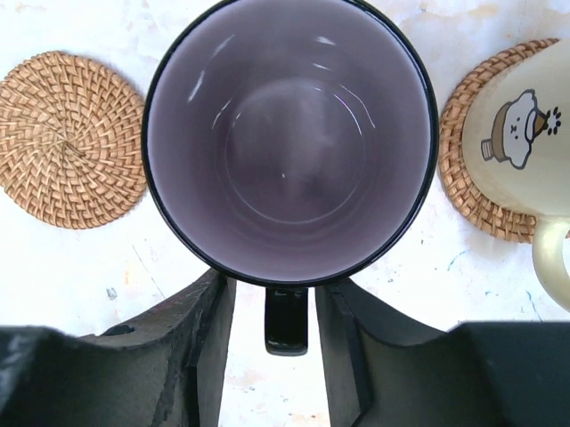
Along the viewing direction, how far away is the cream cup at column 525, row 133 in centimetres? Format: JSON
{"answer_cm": 13.1}
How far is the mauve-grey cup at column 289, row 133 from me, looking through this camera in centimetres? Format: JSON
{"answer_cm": 13.5}
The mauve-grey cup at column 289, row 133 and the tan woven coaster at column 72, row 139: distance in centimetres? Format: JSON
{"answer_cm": 13.7}
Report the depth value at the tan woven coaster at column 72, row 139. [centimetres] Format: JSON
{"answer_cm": 19.6}
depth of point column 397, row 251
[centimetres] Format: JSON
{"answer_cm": 20.0}
